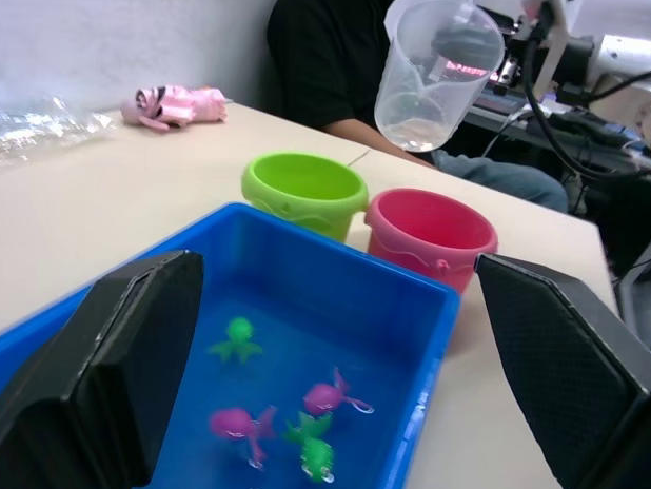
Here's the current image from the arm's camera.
Operator: Please estimate how far the point at (566, 441) lies from the point at (545, 35). Give it in centimeters. Digits only.
Robot: 38.2
Operator: What's the distance from my viewpoint to the point at (65, 65) in centimeters? Digits only.
Robot: 60.8
Operator: Tell me if the point at (545, 35) is farther away than the point at (566, 441).
Robot: yes
Operator: Can you tell if the point at (646, 139) is more than 15 centimeters away from the camera?
Robot: yes
